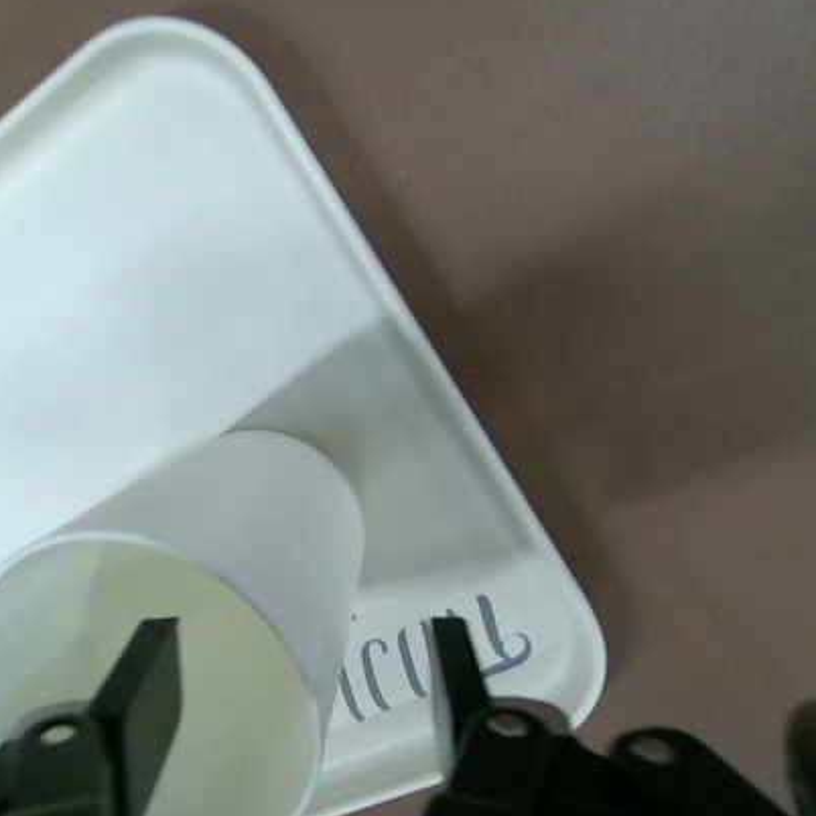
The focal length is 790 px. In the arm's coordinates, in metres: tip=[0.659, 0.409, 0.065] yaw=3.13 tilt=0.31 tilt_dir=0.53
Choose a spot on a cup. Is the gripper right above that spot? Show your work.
Cup: at (279, 518)
Where the gripper would land: (354, 554)
Gap right in the picture ~ -0.007 m
Gap up in the picture ~ 0.027 m
Picture right, in the arm's axes = (cos(yaw), sin(yaw)) = (cos(3.13), sin(3.13)) = (-1.000, 0.012)
Picture up, in the arm's axes = (-sin(yaw), cos(yaw)) = (-0.012, -1.000)
Move = gap right * picture right + gap up * picture up = -0.007 * (-1.000, 0.012) + 0.027 * (-0.012, -1.000) = (0.007, -0.027) m
Target = tip + move = (0.659, 0.409) + (0.007, -0.027) = (0.666, 0.382) m
Distance to move = sqrt(0.007**2 + (-0.027)**2) = 0.028 m
Lined up (within 0.02 m)? 0.028 >= 0.02, so no
